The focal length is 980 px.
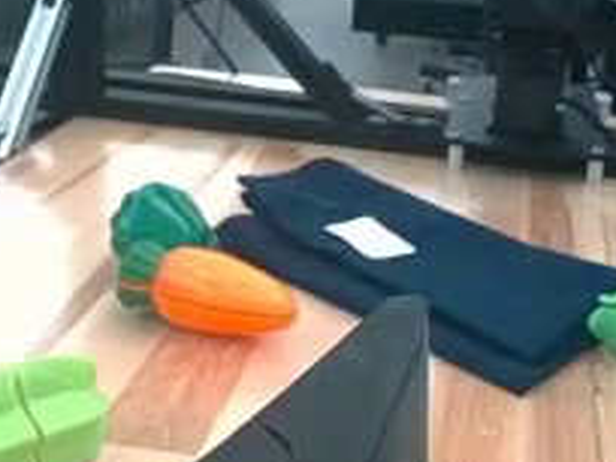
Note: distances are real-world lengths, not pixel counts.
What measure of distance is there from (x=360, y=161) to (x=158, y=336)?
11.67 inches

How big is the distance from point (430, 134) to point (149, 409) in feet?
1.28

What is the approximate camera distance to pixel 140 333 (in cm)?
49.7

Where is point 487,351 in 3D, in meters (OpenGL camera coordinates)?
(0.089, -0.059, -0.481)

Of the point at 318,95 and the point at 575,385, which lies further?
the point at 318,95

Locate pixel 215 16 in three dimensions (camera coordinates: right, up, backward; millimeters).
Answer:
(-80, 192, -884)

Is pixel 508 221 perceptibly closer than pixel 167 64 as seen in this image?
Yes

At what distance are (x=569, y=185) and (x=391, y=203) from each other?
0.545 feet

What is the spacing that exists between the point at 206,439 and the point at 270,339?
0.09 metres

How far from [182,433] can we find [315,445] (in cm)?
36.3

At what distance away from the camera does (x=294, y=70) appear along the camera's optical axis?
765 mm

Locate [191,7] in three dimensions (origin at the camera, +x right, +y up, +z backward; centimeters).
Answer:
(-9.9, 19.5, -86.4)

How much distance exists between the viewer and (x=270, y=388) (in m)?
0.46

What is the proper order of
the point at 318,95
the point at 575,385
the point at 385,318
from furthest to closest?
the point at 318,95 > the point at 575,385 > the point at 385,318

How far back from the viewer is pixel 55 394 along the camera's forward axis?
388mm

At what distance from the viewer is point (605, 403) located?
450 millimetres

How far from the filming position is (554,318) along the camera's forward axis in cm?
49.6

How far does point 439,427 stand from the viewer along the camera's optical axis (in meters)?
0.43

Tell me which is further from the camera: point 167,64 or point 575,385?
point 167,64

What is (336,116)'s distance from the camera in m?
0.77

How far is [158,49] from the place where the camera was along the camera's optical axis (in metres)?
0.87

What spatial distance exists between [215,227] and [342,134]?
206 millimetres

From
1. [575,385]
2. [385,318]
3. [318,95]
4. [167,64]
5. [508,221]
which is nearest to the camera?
[385,318]
